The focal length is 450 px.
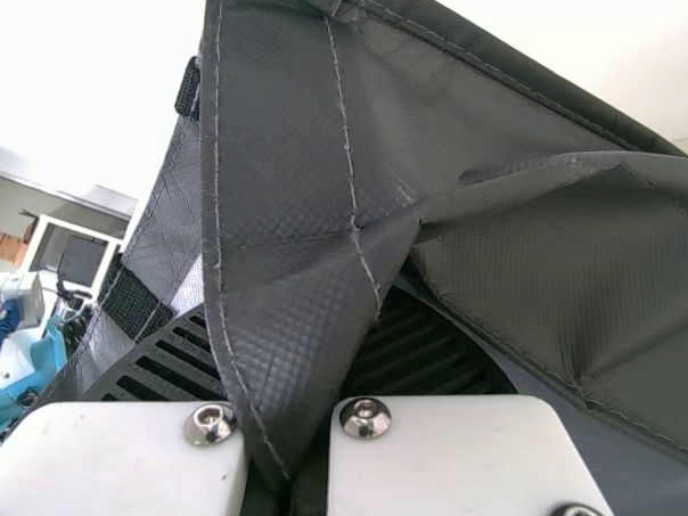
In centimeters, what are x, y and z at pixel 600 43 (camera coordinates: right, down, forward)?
(18.2, -15.2, 31.0)

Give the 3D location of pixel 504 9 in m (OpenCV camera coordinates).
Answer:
(0.112, -0.175, 0.309)

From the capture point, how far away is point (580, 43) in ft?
1.038

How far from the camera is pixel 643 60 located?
12.33 inches

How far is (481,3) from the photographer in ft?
1.016

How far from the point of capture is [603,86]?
35.0 centimetres

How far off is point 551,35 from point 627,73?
0.066m

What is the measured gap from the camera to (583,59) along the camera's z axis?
0.330m

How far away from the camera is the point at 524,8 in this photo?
30.3 cm

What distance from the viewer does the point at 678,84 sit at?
1.062ft

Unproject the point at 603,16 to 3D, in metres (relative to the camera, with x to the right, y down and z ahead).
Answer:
(0.170, -0.159, 0.288)

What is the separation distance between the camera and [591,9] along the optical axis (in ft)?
0.935

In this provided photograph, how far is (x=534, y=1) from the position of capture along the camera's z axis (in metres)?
0.294
